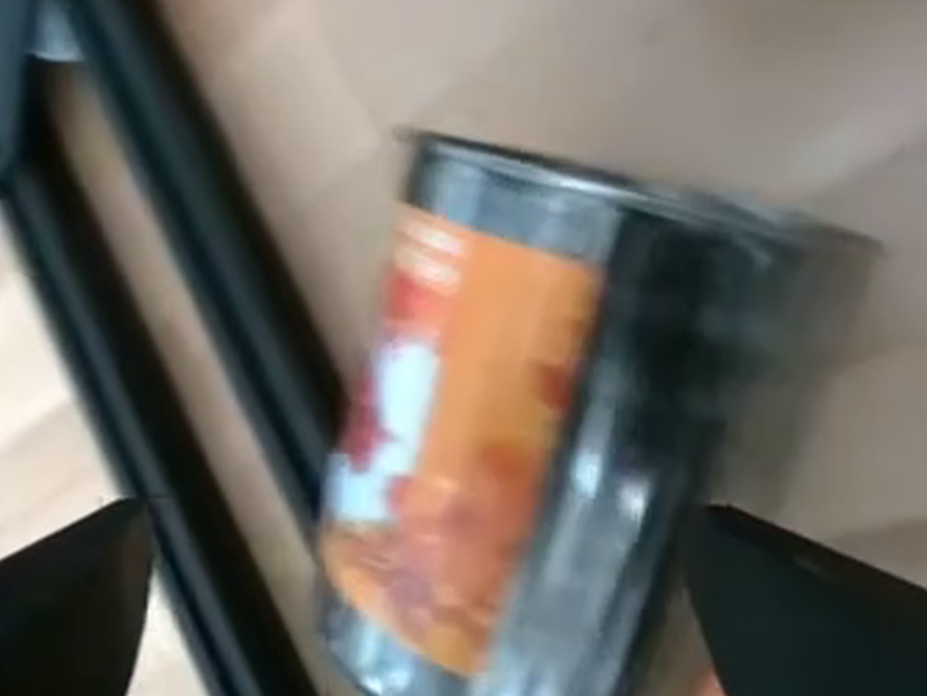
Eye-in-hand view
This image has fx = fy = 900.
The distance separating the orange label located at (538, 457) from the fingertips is 2.9 centimetres.
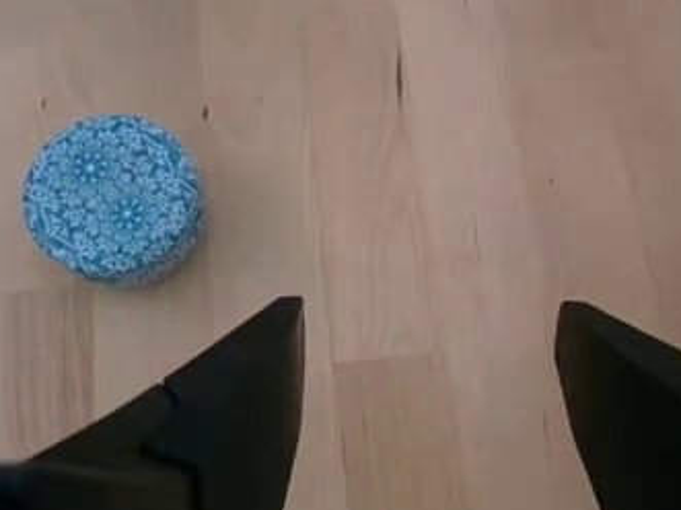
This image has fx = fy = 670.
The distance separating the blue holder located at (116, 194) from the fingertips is 17.0 centimetres.
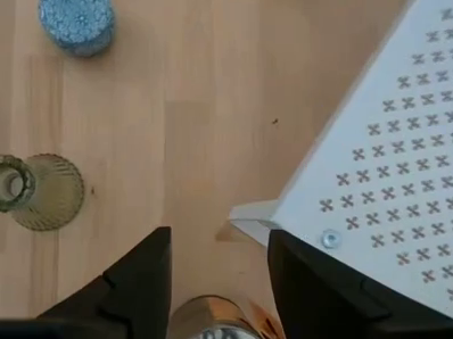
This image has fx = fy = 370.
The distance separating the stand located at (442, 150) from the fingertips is 15.3 centimetres.
